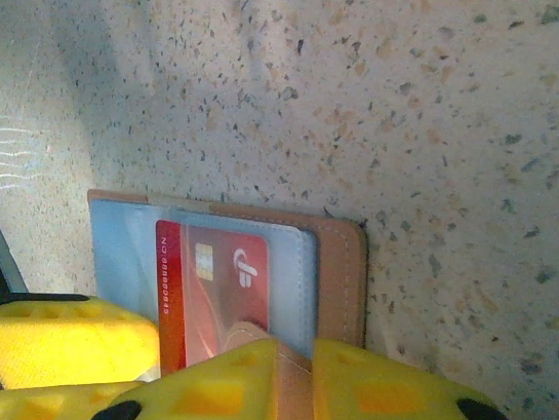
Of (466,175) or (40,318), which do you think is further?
(40,318)

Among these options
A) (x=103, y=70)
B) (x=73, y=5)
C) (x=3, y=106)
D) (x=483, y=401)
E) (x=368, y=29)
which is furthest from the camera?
(x=3, y=106)

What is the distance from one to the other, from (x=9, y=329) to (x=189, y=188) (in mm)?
79

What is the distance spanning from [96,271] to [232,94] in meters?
0.12

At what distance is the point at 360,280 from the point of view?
91 millimetres

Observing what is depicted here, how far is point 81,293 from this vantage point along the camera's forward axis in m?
0.24

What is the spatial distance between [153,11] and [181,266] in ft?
0.32

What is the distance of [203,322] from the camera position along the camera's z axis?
0.13 m

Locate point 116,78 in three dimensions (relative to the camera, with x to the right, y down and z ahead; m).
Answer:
(-0.075, -0.060, 0.184)

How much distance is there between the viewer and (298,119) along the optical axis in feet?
0.34

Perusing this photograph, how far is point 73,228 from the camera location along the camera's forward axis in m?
0.25

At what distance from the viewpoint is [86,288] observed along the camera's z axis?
235 millimetres

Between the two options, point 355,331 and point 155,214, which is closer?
point 355,331

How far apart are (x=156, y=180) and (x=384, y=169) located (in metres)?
0.10

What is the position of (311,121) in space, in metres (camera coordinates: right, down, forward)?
(0.008, -0.022, 0.101)

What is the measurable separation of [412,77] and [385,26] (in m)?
0.01

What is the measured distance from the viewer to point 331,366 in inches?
2.94

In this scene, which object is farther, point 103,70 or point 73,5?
point 73,5

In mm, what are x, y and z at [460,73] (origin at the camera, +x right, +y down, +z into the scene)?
(34, -25, 73)

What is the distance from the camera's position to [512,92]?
0.221 feet

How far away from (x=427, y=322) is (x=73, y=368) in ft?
0.43

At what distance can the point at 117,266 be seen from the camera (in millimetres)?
180

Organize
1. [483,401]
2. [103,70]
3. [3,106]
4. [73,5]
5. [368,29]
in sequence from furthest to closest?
[3,106] → [73,5] → [103,70] → [368,29] → [483,401]
